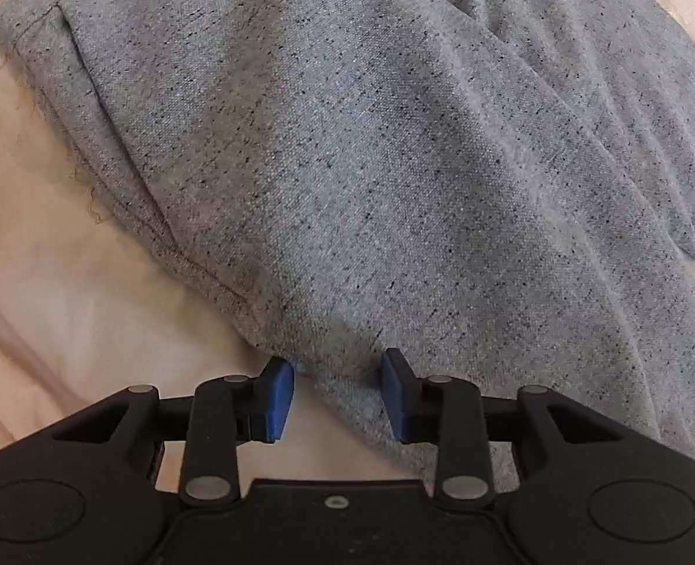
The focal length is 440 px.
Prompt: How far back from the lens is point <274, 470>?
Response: 16.6 cm.

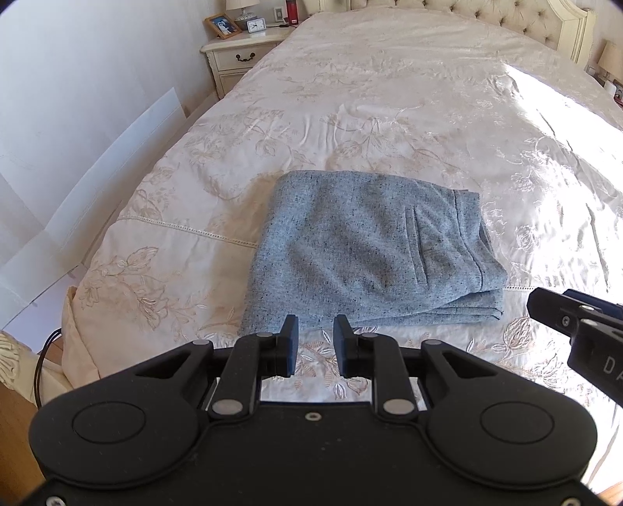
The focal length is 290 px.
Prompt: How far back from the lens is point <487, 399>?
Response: 5.6 cm.

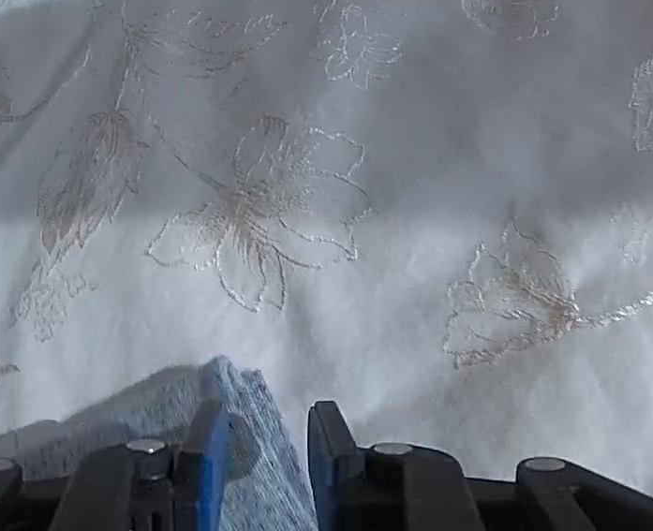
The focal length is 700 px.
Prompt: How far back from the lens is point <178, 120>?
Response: 26.6 cm.

